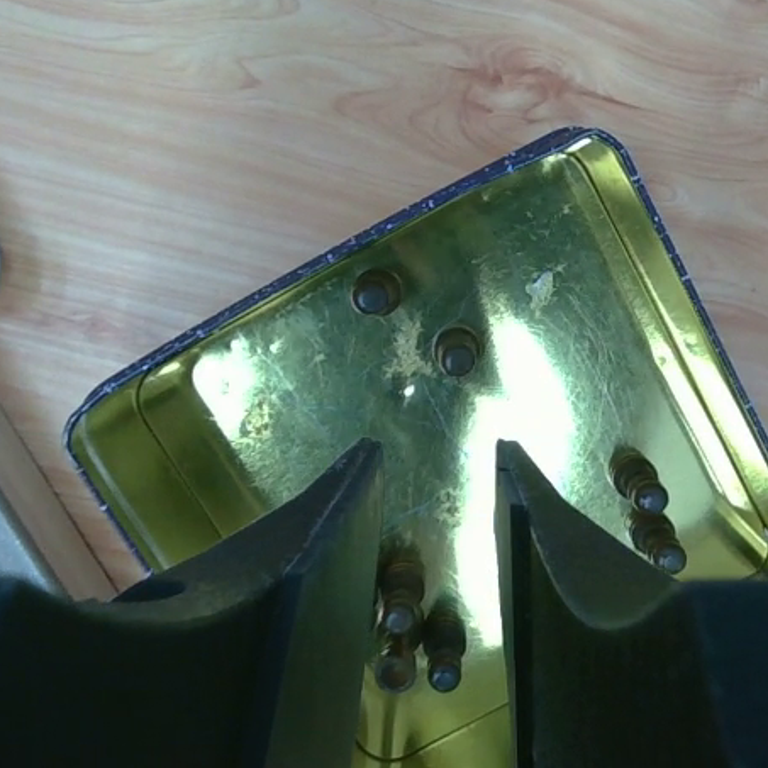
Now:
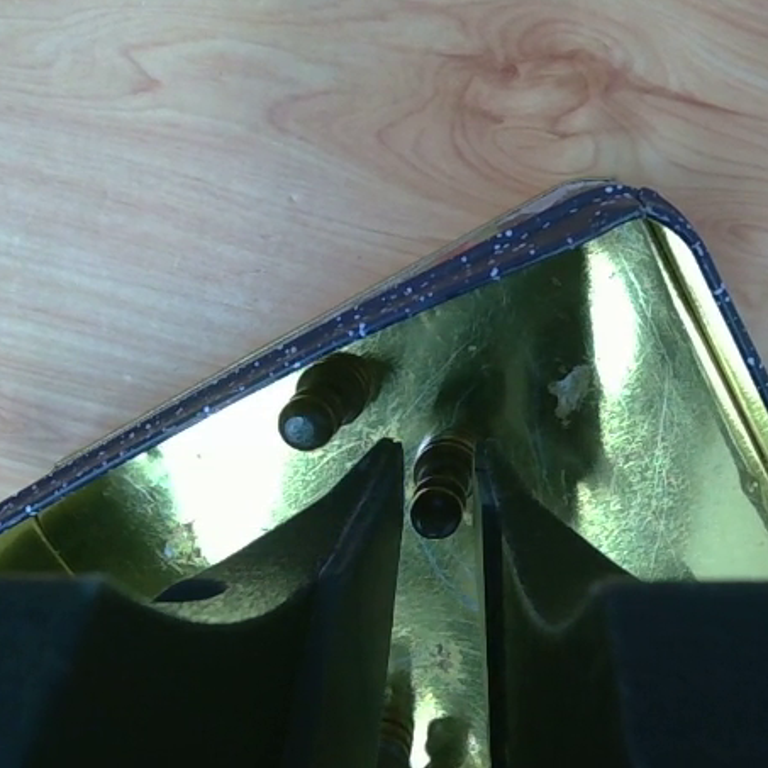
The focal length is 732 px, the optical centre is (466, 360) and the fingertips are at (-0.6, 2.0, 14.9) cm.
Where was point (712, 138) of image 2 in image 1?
[625, 123]
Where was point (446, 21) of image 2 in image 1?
[456, 47]
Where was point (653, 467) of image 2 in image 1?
[597, 343]
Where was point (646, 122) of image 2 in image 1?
[583, 113]
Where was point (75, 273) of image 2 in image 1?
[186, 215]
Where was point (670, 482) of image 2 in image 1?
[616, 363]
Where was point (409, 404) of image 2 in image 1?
[430, 302]
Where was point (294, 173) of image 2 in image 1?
[350, 144]
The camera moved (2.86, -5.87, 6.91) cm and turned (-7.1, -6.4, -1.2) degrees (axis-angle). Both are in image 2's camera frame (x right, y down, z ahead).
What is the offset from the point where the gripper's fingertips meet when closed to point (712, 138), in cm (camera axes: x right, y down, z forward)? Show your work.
In image 1: (625, 123)
Lens distortion: small
Without the rotation = (625, 123) rotated by (7.1, 6.4, 1.2) degrees = (730, 13)
Parallax in y = 13 − 138 = -125 px
Pixels from centre = 13 − 360 = -347 px
Depth = (focal length × move down − pixels from centre × move ahead) / parallax = (732 × (-5.87) − (-347) × 6.91) / (-125) = (-4296.84 − (-2397.77)) / (-125) = -1899.07 / (-125) = 15.2 cm
Right of the camera = (x − centre x) × depth / focal length = (712 − 466) × 15.2 / 732 = 5.1 cm
Down from the camera = (y − centre y) × depth / focal length = (138 − 360) × 15.2 / 732 = -4.6 cm
From the fingertips = (right, down, depth) − fingertips = (5.1, -4.6, 15.2) − (-0.6, 2.0, 14.9) = (5.7, -6.6, 0.3) cm
Between the fingers? no
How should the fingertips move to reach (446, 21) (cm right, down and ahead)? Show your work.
In image 1: (456, 47)
Lens distortion: small
Without the rotation = (456, 47) rotated by (7.1, 6.4, 1.2) degrees = (548, -68)
Parallax in x = 548 − 446 = 102 px
Pixels from centre = 548 − 466 = 82 px
Depth = (focal length × move right − pixels from centre × move ahead) / parallax = (732 × 2.86 − 82 × 6.91) / 102 = (2093.52 − 566.62) / 102 = 1526.9 / 102 = 15.0 cm
Right of the camera = (x − centre x) × depth / focal length = (446 − 466) × 15.0 / 732 = -0.4 cm
Down from the camera = (y − centre y) × depth / focal length = (21 − 360) × 15.0 / 732 = -6.9 cm
From the fingertips = (right, down, depth) − fingertips = (-0.4, -6.9, 15.0) − (-0.6, 2.0, 14.9) = (0.2, -8.9, 0.1) cm
Between the fingers? no
